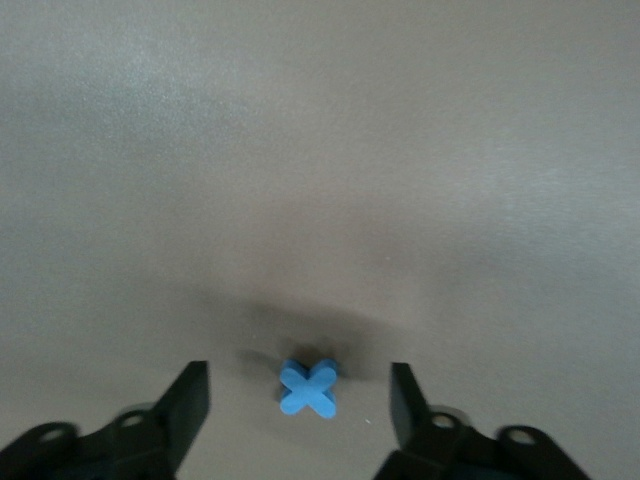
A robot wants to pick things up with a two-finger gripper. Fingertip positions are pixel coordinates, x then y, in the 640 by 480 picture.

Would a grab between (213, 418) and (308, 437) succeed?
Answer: No

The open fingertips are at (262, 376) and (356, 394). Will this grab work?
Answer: Yes

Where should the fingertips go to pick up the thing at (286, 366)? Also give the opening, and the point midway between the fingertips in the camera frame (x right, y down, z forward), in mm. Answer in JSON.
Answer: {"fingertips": [[257, 379], [361, 388]], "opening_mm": 46, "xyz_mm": [-6, 61, 170]}

